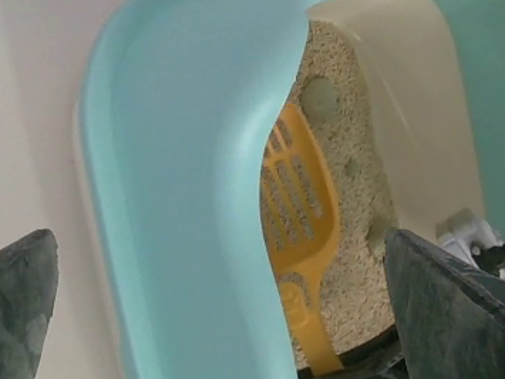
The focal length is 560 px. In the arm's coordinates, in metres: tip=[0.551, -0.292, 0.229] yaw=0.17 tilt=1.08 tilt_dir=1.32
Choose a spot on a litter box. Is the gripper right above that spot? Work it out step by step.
Litter box: pixel (192, 66)
Spot straight below the gripper: (3, 226)
Offset right in the picture: about 0.037 m
Offset up in the picture: about 0.068 m
Picture right, in the arm's axes = (cos(yaw), sin(yaw)) = (cos(0.17), sin(0.17)) = (0.986, 0.169)
Picture up, in the arm's axes = (-sin(yaw), cos(yaw)) = (-0.169, 0.986)
Move = offset right * picture right + offset up * picture up = 0.037 * (0.986, 0.169) + 0.068 * (-0.169, 0.986) = (0.025, 0.073) m
Goal = tip + move = (0.551, -0.292) + (0.025, 0.073) = (0.576, -0.219) m
Length of the move = sqrt(0.025^2 + 0.073^2) = 0.077 m
Lined up (within 0.02 m)? 0.077 >= 0.02, so no
